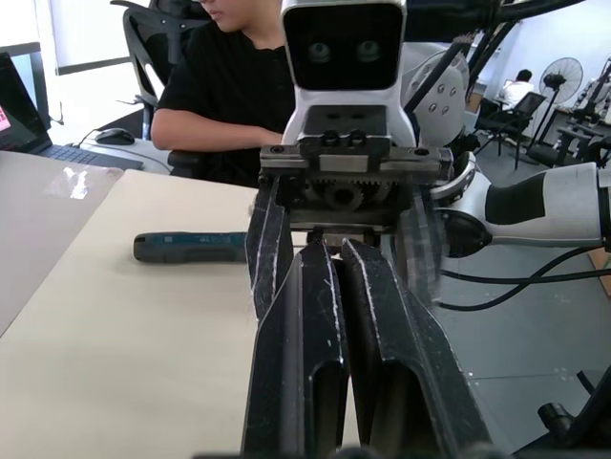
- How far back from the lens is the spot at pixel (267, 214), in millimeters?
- The camera is 136 mm from the spot at pixel (267, 214).
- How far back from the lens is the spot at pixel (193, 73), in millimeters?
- The camera is 848 mm from the spot at pixel (193, 73).
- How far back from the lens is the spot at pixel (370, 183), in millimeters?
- The camera is 146 mm from the spot at pixel (370, 183).
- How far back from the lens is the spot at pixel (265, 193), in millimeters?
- The camera is 145 mm from the spot at pixel (265, 193).
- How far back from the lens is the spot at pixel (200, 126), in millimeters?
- The camera is 846 mm from the spot at pixel (200, 126).
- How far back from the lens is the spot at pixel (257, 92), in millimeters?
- The camera is 840 mm from the spot at pixel (257, 92).
